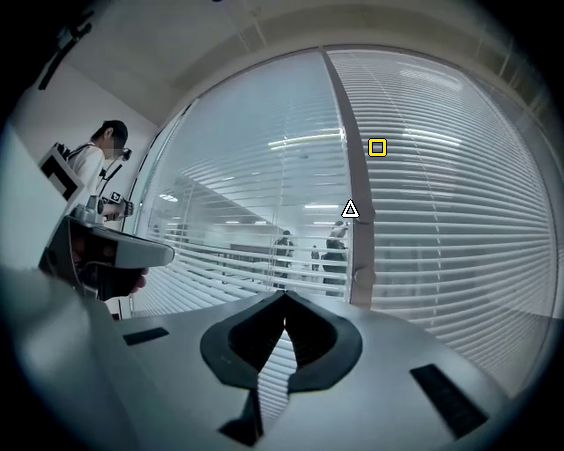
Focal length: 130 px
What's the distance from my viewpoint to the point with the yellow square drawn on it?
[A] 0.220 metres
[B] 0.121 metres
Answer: A
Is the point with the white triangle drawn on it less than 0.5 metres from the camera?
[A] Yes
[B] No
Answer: A
